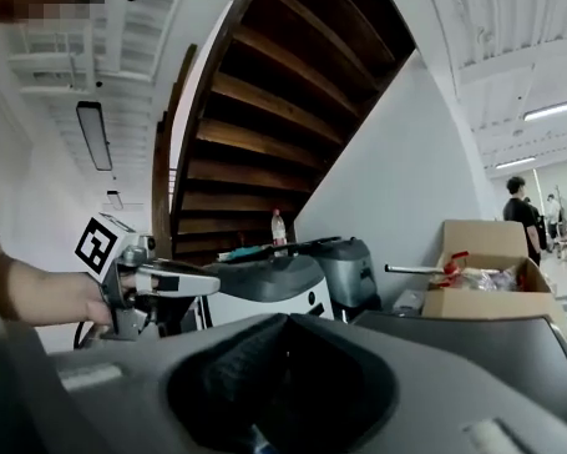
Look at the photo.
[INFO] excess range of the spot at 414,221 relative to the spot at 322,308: 54.0 cm
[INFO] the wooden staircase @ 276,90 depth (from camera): 106.9 cm
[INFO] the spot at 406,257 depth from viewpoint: 132.3 cm
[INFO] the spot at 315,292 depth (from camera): 73.1 cm
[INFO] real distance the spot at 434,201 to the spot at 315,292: 116.9 cm
